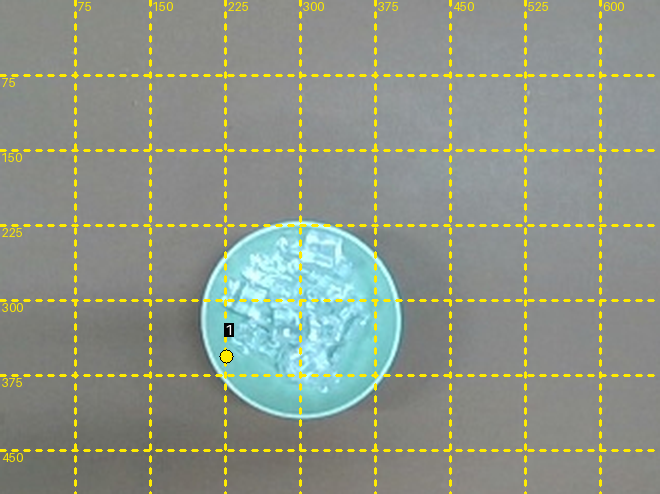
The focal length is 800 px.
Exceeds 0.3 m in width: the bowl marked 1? no
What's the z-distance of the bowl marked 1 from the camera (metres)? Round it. about 0.56 m
